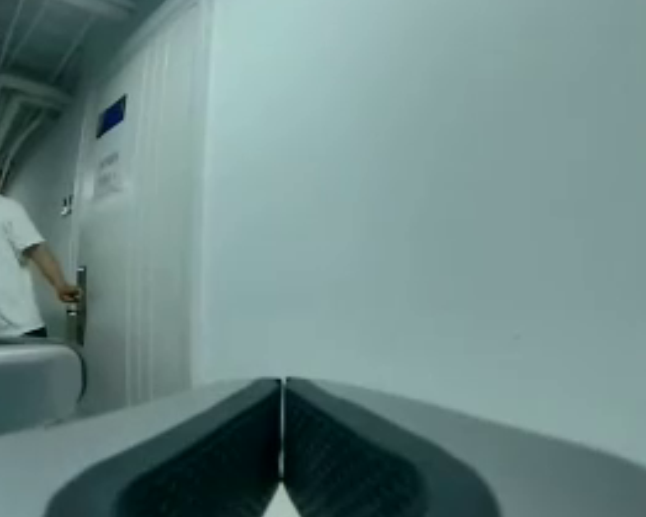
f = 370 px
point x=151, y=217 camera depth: 0.885 m
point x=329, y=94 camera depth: 0.591 m
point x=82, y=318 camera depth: 1.114 m
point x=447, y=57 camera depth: 0.475 m
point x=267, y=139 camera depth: 0.667 m
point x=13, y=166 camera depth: 1.934 m
